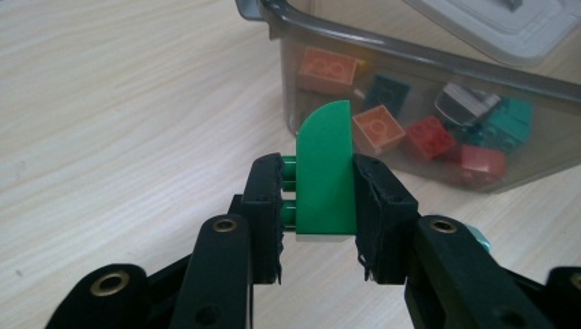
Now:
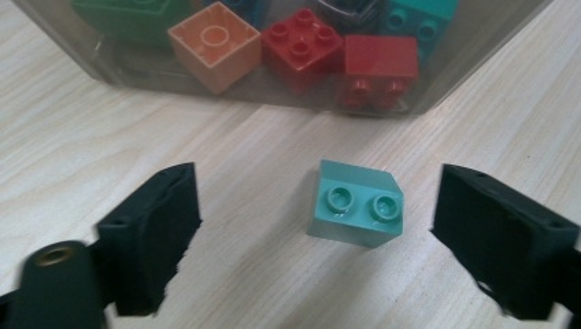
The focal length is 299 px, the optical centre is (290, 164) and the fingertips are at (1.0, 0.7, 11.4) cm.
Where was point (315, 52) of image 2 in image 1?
[439, 148]
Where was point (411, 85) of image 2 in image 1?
[496, 178]
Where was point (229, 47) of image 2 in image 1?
[386, 136]
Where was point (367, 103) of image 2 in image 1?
[466, 183]
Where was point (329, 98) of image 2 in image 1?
[438, 173]
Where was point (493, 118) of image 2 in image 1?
[543, 203]
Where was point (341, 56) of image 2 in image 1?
[457, 155]
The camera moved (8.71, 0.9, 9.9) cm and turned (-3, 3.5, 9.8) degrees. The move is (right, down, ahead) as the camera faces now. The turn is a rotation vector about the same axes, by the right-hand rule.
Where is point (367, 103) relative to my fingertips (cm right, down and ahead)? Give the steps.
In image 1: (466, 183)
Lens distortion: small
Corrected for the turn = (466, 183) rotated by (3, -3.5, -9.8) degrees = (442, 139)
Parallax in x = 442 - 367 = 75 px
Pixels from centre = 442 - 290 = 152 px
Depth = (focal length * move right - pixels from centre * move ahead) / parallax = (299 * 8.71 - 152 * 9.9) / 75 = (2604.29 - 1504.8) / 75 = 1099.49 / 75 = 14.7 cm
Right of the camera = (x - centre x) * depth / focal length = (367 - 290) * 14.7 / 299 = 3.8 cm
Down from the camera = (y - centre y) * depth / focal length = (103 - 164) * 14.7 / 299 = -3.0 cm
Offset = (right, down, depth) - fingertips = (3.8, -3.0, 14.7) - (1.0, 0.7, 11.4) = (2.8, -3.7, 3.3) cm
Between the fingers? no
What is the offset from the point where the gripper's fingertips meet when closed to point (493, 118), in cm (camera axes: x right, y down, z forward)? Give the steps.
In image 1: (543, 203)
Lens distortion: small
Corrected for the turn = (543, 203) rotated by (3, -3.5, -9.8) degrees = (514, 146)
Parallax in y = 146 - 118 = 28 px
Pixels from centre = 146 - 164 = -18 px
Depth = (focal length * move down - pixels from centre * move ahead) / parallax = (299 * 0.9 - (-18) * 9.9) / 28 = (269.1 - (-178.2)) / 28 = 447.3 / 28 = 16.0 cm
Right of the camera = (x - centre x) * depth / focal length = (493 - 290) * 16.0 / 299 = 10.9 cm
Down from the camera = (y - centre y) * depth / focal length = (118 - 164) * 16.0 / 299 = -2.5 cm
Offset = (right, down, depth) - fingertips = (10.9, -2.5, 16.0) - (1.0, 0.7, 11.4) = (9.9, -3.2, 4.6) cm
Between the fingers? no
